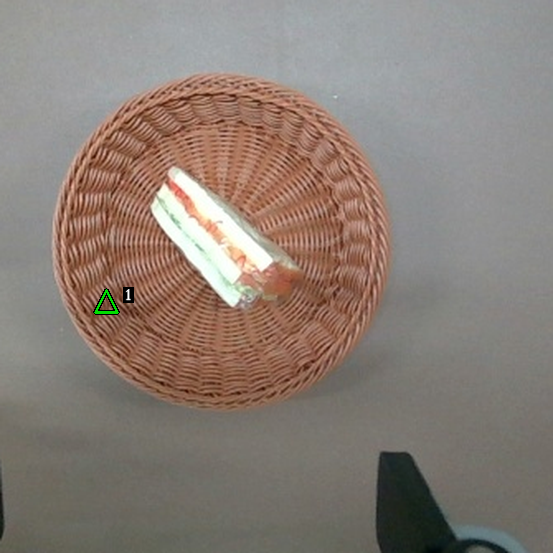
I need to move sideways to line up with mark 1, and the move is 111 mm to the left.
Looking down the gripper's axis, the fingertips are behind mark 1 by 428 mm.
